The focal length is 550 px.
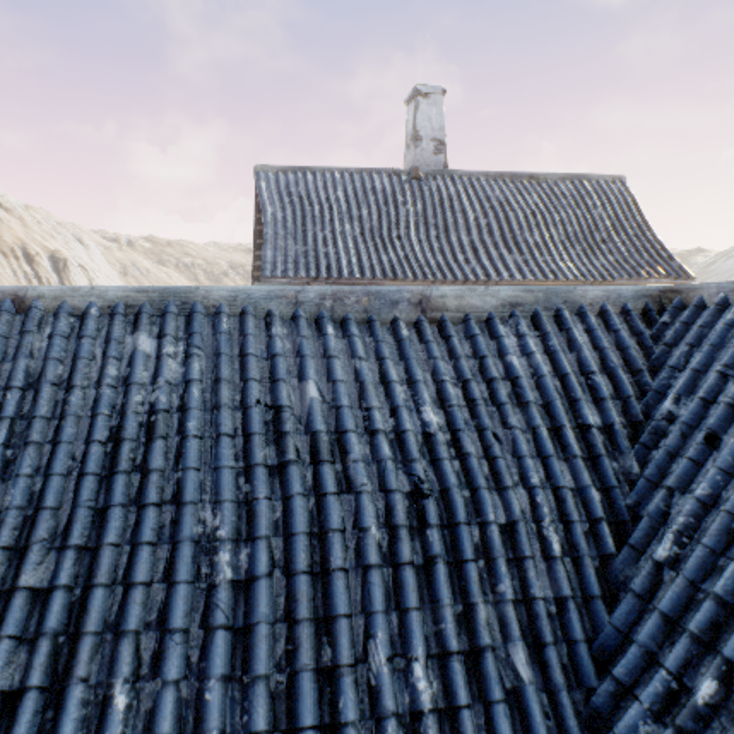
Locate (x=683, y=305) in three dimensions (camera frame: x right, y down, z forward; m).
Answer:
(2.37, -0.50, 4.48)

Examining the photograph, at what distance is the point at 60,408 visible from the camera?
3.23 metres

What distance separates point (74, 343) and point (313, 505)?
1.92 metres

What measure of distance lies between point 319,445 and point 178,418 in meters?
0.89

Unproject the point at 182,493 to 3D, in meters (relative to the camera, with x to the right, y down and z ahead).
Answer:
(-1.07, 0.72, 3.11)

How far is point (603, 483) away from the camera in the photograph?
3.73m

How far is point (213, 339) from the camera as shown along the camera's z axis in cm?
370

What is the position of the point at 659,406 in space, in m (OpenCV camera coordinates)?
(1.94, 0.24, 4.02)

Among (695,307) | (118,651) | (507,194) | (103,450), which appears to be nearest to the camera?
(118,651)

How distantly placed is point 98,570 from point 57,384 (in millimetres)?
1198

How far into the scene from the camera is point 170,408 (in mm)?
3365

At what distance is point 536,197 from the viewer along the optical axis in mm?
14730

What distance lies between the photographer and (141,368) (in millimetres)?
3436

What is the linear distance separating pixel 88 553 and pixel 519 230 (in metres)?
12.9

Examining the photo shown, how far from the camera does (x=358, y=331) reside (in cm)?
402

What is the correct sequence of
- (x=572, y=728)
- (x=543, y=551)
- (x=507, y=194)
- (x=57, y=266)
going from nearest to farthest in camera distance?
(x=572, y=728) → (x=543, y=551) → (x=507, y=194) → (x=57, y=266)

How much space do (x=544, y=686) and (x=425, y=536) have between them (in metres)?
0.88

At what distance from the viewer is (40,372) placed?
3.32m

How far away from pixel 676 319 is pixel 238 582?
3.68m

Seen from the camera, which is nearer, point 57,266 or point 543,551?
point 543,551

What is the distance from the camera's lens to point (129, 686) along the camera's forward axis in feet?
8.63

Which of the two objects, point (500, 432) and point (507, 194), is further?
point (507, 194)

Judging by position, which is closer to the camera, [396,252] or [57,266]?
[396,252]
